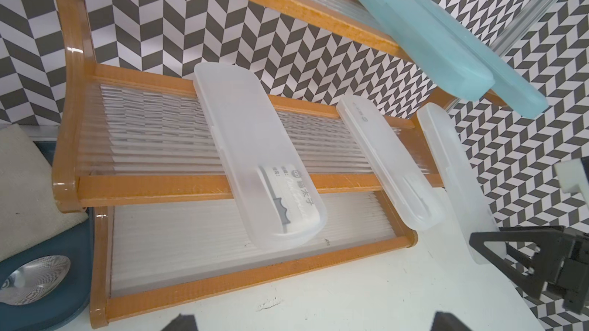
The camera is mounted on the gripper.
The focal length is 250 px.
You're trying to reach the spoon. Move left or right?
=> Left.
You're trying to reach the dark blue tray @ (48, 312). Move left or right?
=> Left.
Robot, how far forward along the approach axis is the dark blue tray from your fingertips? Answer in mm.
=> Roughly 95 millimeters.
